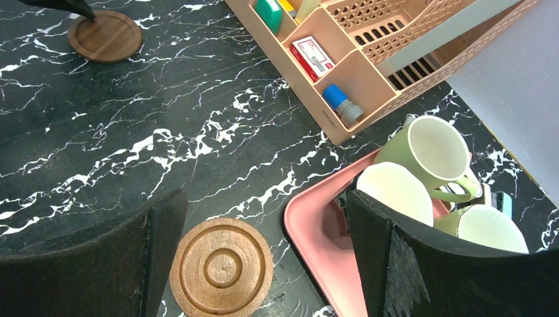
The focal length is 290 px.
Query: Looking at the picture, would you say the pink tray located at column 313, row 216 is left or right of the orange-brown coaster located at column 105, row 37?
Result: Right.
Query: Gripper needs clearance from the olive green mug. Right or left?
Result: Left.
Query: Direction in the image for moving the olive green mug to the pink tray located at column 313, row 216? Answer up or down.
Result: Down.
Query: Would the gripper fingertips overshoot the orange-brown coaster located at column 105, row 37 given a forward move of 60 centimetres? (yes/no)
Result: Yes.
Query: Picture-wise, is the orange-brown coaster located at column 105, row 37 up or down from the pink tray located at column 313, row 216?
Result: Up.
